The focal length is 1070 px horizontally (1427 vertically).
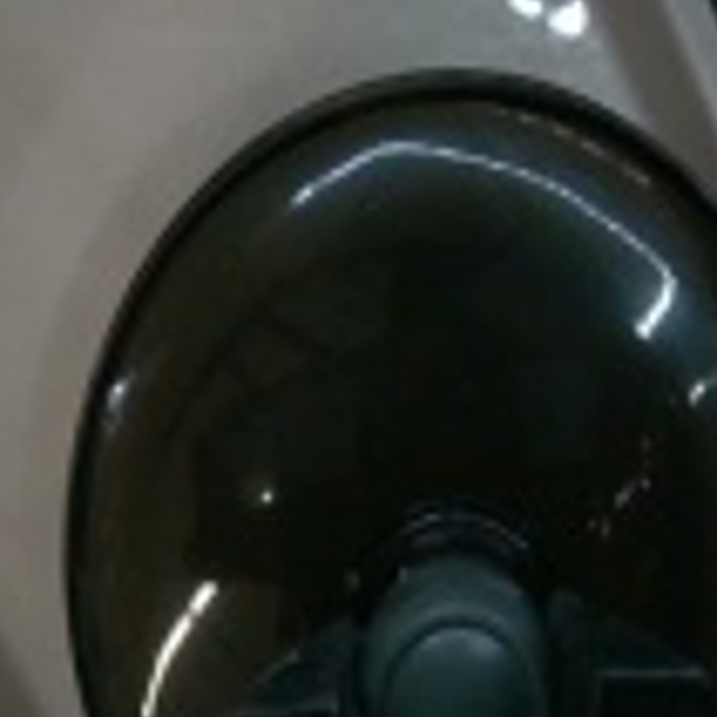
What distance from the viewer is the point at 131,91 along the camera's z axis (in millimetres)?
163

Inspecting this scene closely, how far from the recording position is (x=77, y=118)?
0.535 ft

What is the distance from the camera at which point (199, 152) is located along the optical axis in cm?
16.4

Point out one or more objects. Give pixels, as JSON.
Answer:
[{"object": "black knob", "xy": [456, 686]}]

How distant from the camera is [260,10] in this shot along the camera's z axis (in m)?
0.16

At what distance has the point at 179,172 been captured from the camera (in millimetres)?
164
